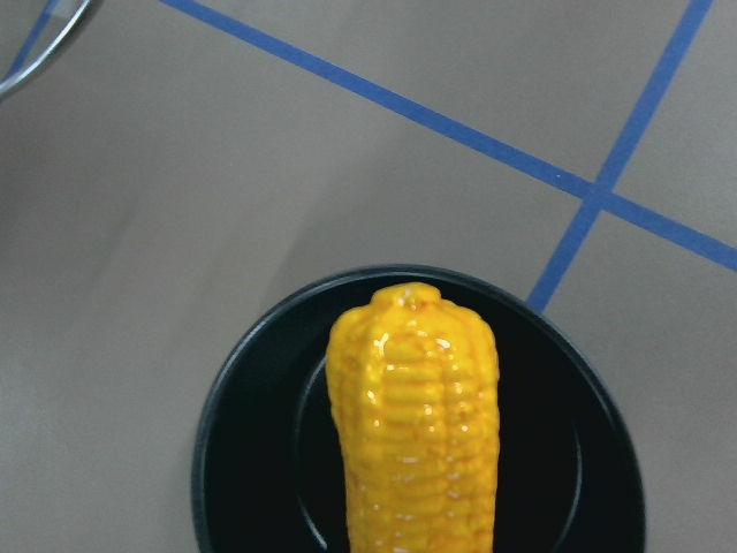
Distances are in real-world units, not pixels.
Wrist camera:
If I drew a straight line from point x=416, y=292 to point x=252, y=313, how long would it be? No need to be exact. Spell it out. -> fifteen centimetres
how much behind point x=416, y=292 is point x=522, y=177
No need to be exact. Spell it out. -> nine centimetres
Find which of point x=310, y=519 and point x=61, y=237 lies farther from the camera. -> point x=61, y=237
Find the depth of point x=252, y=313. No need to be exact. Spell it out. -> thirty-two centimetres
Report the depth value at point x=308, y=391. No need to be exact. Spell it out. -> thirty centimetres
